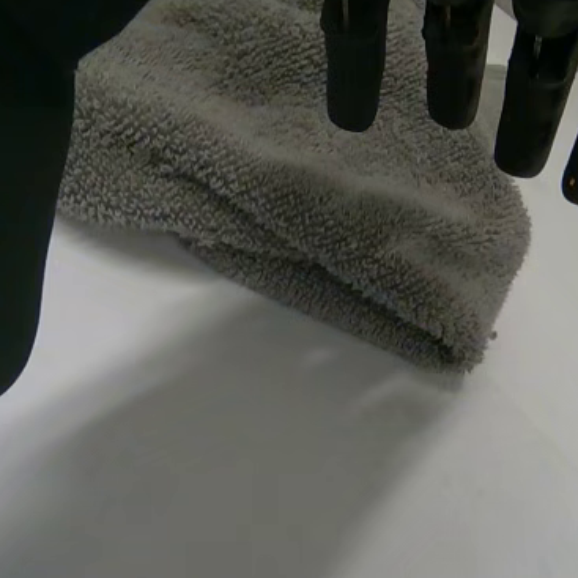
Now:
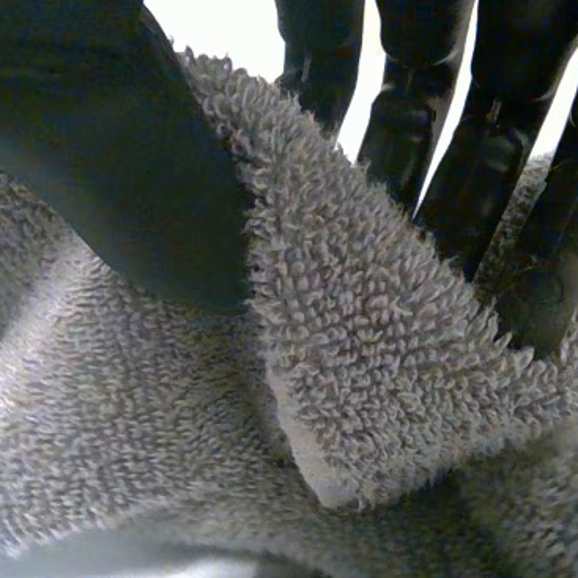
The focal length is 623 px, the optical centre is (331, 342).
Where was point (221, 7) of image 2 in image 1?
out of view
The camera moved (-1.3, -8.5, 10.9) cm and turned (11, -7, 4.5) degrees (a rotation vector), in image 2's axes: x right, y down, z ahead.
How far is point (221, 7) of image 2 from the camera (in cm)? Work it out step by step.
Match in image 1: out of view, so can't triangulate
Depth ≈ 74.0 cm
